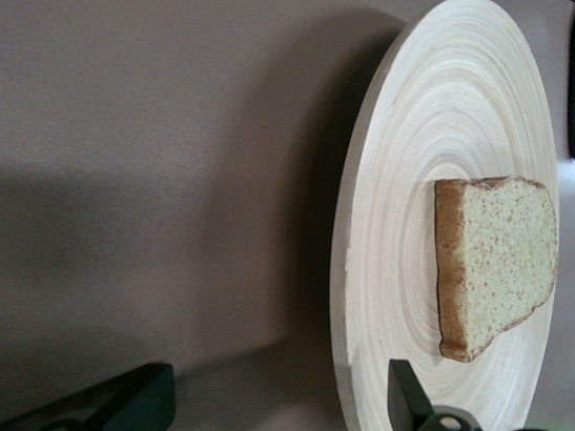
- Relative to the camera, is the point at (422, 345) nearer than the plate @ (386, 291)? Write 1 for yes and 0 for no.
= 0
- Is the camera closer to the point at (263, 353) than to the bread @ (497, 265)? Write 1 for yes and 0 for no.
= 1
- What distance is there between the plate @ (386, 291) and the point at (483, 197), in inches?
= 4.2
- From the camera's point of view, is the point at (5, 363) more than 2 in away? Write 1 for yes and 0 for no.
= 1
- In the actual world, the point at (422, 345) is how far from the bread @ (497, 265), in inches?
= 3.3
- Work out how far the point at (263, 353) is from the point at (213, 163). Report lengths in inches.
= 3.3
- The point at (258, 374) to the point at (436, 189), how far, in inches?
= 6.2
